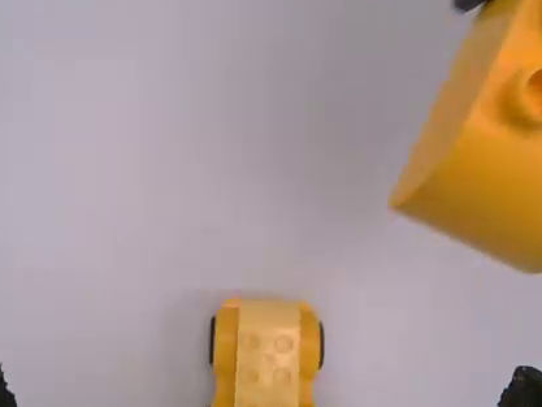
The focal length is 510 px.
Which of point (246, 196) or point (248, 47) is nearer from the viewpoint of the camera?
point (246, 196)

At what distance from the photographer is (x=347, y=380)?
289 mm

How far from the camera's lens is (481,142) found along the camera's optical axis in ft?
0.265

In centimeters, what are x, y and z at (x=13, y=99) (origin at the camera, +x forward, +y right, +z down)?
(31.8, -16.5, -6.7)

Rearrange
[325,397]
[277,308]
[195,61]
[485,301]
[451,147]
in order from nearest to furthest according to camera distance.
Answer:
[451,147], [277,308], [325,397], [485,301], [195,61]

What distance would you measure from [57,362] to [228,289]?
0.104 metres

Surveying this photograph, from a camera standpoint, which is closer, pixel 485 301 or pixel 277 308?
pixel 277 308

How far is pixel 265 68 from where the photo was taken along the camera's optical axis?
1.104 ft

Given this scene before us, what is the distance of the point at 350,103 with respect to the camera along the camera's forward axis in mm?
335

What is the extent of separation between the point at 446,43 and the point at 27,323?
322mm

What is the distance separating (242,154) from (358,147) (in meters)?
0.074

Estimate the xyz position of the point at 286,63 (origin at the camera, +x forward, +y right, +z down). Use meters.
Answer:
(0.339, 0.010, -0.093)

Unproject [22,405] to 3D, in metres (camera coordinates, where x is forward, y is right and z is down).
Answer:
(0.271, -0.137, 0.111)

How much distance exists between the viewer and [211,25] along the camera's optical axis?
1.122 ft

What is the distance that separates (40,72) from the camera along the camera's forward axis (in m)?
0.324

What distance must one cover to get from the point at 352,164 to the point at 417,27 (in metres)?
0.112

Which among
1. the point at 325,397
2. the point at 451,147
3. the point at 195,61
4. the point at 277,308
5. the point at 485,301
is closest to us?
the point at 451,147

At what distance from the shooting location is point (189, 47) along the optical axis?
337 millimetres

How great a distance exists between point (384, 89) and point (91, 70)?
0.630 feet

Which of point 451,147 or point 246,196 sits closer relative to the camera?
point 451,147

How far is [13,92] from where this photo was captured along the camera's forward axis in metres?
0.319

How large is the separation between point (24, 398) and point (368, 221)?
0.223m

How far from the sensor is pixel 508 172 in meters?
0.082
